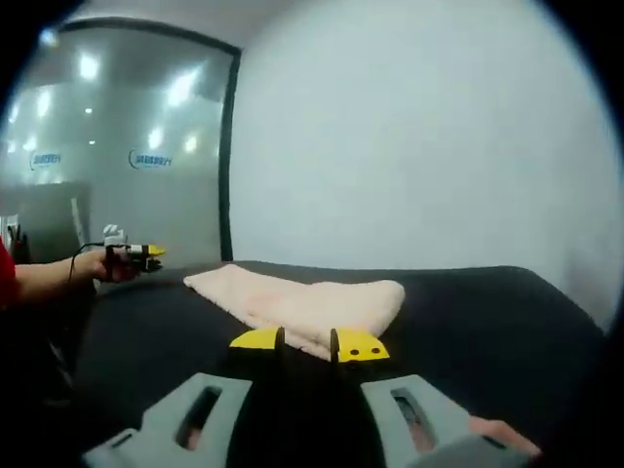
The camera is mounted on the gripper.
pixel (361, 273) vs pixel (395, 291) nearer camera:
pixel (395, 291)
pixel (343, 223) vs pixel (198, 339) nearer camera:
pixel (198, 339)
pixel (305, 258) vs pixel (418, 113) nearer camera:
pixel (418, 113)
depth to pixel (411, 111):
48.9 cm
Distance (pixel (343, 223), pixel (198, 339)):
55.4 cm
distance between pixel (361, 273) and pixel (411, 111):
51.1 cm
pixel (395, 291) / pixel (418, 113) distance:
53.7 cm
